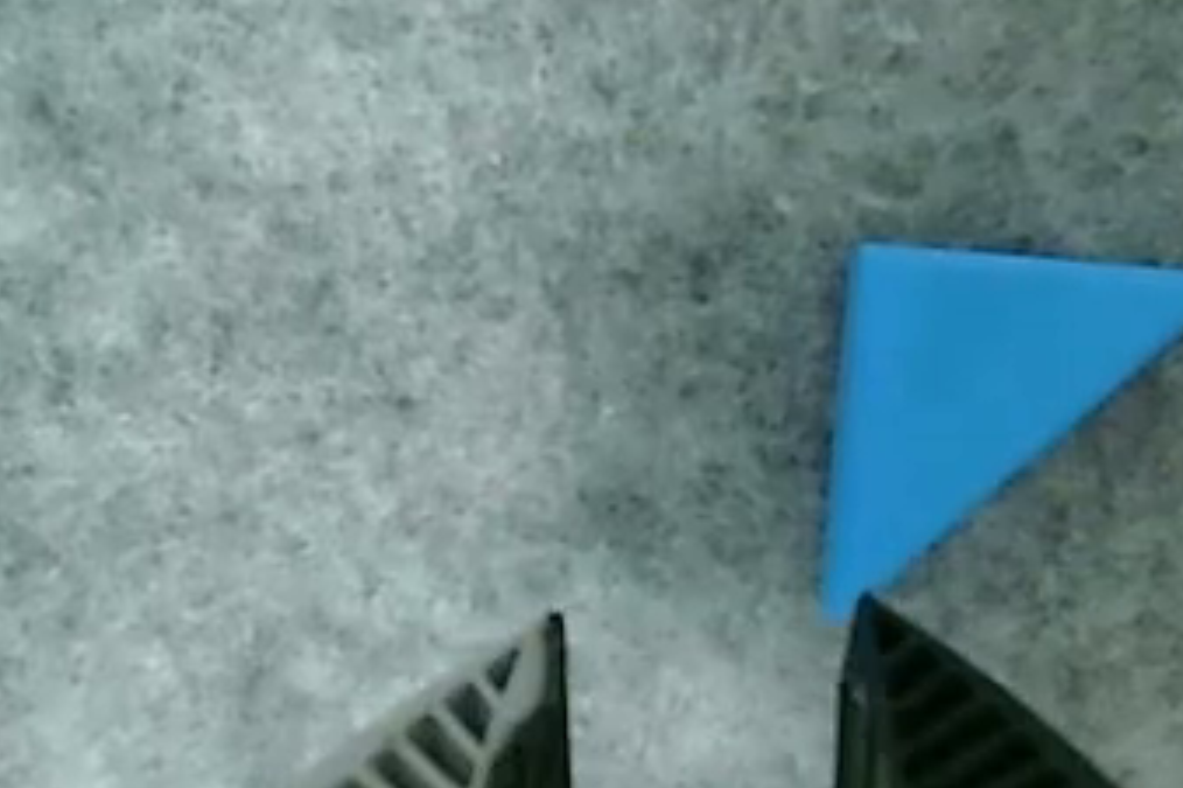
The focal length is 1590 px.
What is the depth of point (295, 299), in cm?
13.2
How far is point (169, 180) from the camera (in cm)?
13.0
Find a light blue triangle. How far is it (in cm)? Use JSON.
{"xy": [974, 394], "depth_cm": 13.0}
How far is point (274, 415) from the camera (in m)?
0.133
